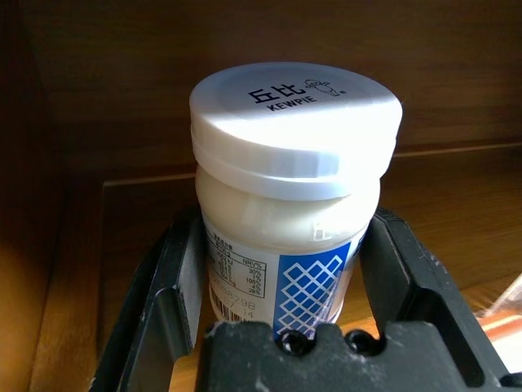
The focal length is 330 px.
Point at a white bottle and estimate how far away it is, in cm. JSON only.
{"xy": [294, 138], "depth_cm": 6.3}
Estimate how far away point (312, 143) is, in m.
0.062
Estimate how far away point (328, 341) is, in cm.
6.1
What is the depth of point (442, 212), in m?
0.253
